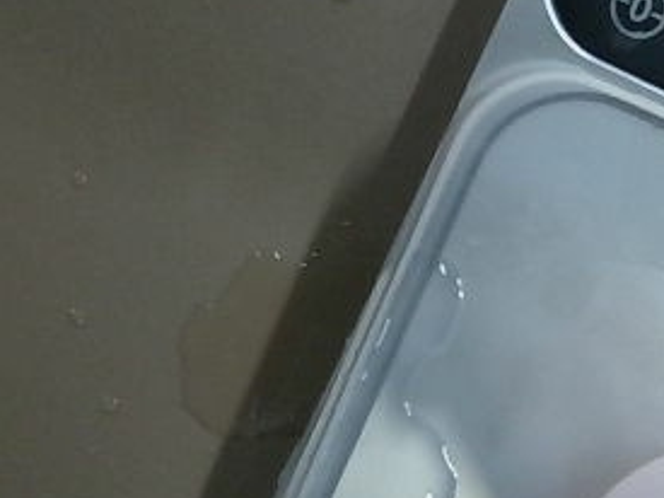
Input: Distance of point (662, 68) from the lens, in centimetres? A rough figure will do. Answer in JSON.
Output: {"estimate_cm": 21}
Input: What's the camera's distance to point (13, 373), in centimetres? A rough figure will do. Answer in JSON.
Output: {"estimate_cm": 25}
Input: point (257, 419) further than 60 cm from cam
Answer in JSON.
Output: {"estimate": false}
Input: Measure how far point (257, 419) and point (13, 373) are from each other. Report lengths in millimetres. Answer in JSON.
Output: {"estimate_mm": 52}
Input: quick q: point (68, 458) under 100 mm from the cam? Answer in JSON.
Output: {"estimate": false}
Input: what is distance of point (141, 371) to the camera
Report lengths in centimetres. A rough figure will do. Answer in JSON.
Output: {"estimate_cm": 25}
